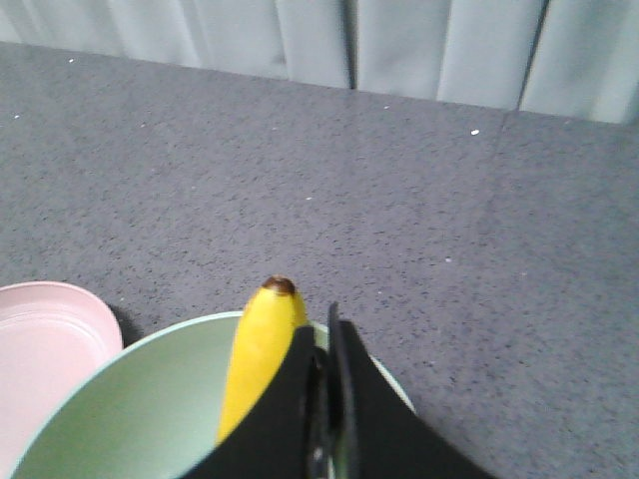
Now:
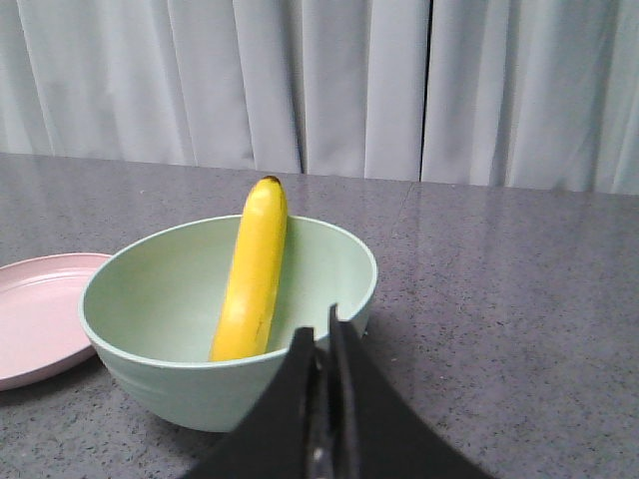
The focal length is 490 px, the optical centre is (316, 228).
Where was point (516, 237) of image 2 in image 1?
out of view
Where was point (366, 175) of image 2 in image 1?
[441, 96]
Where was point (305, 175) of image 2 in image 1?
[355, 92]
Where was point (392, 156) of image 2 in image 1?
[481, 74]
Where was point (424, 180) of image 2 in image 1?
[525, 108]
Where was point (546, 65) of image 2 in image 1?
out of view
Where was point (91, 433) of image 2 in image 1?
out of view
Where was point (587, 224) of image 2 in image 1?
out of view
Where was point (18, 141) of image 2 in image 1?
[1, 26]
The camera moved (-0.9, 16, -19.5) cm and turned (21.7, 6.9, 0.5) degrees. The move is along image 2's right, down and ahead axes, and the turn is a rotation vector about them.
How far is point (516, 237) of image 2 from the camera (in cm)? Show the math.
Match in image 1: out of view, so can't triangulate
Estimated depth ≈ 59.1 cm
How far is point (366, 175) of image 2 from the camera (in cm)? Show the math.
Match in image 1: (441, 96)
Lens distortion: small
Corrected for the turn = (441, 96) rotated by (-21.7, -6.9, -0.5) degrees = (376, 285)
Shift in y = 285 - 175 = 110 px
Pixels from centre = 285 - 228 = 57 px
Depth = (focal length × move down - pixels from centre × move ahead) / shift = (490 × 16 - 57 × (-19.5)) / 110 = (7840 - (-1111.5)) / 110 = 8951.5 / 110 = 81.4 cm
